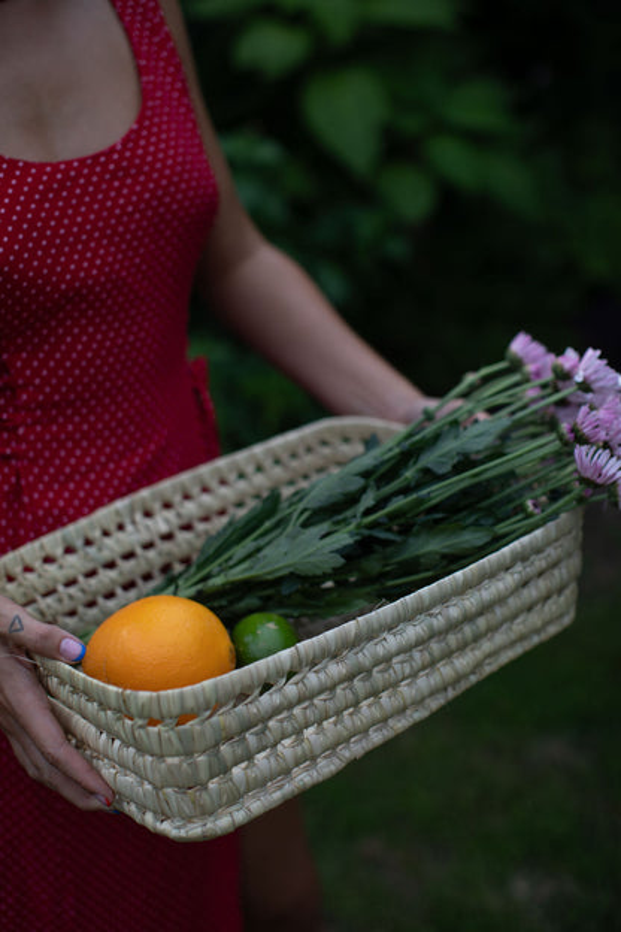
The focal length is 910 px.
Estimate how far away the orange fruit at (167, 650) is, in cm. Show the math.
Edge pixels: (81, 666), (232, 643)
Physical size ≈ 16.3 cm
Size in the image = sqrt((232 - 81)^2 + (666 - 643)^2) = 153 px
Distance = focal length * physical size / size in the image = 910 * 16.3 / 153 = 96.9 cm
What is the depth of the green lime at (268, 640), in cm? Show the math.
Edge pixels: (234, 647), (291, 625)
Physical size ≈ 7.3 cm
Size in the image = sqrt((291 - 234)^2 + (647 - 625)^2) = 61 px
Distance = focal length * physical size / size in the image = 910 * 7.3 / 61 = 108.9 cm
